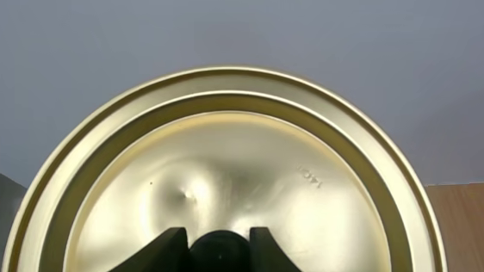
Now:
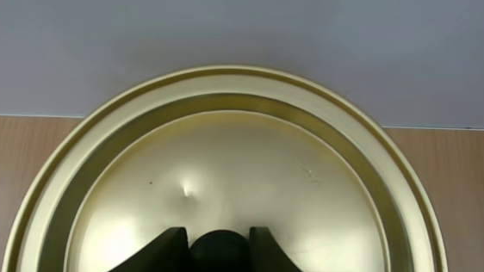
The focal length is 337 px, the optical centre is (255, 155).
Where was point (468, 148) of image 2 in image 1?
[439, 195]
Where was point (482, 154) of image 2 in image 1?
[449, 197]
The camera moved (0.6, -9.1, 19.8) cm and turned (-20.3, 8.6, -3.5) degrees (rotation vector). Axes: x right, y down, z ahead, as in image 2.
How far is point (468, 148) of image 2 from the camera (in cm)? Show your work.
Match in image 1: (439, 195)
Lens distortion: small
Without the rotation = (439, 195) rotated by (20.3, -8.6, 3.5) degrees = (381, 84)
Shift in x = 381 − 468 = -87 px
Pixels from centre = 381 − 255 = 126 px
Depth = (focal length × move right − pixels from centre × move ahead) ÷ shift = (337 × 0.6 − 126 × 19.8) ÷ (-87) = (202.2 − 2494.8) ÷ (-87) = -2292.6 ÷ (-87) = 26.4 cm
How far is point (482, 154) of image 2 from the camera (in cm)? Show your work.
Match in image 1: (449, 197)
Lens distortion: small
Without the rotation = (449, 197) rotated by (20.3, -8.6, 3.5) degrees = (389, 87)
Shift in x = 389 − 482 = -93 px
Pixels from centre = 389 − 255 = 134 px
Depth = (focal length × move right − pixels from centre × move ahead) ÷ shift = (337 × 0.6 − 134 × 19.8) ÷ (-93) = (202.2 − 2653.2) ÷ (-93) = -2451 ÷ (-93) = 26.4 cm
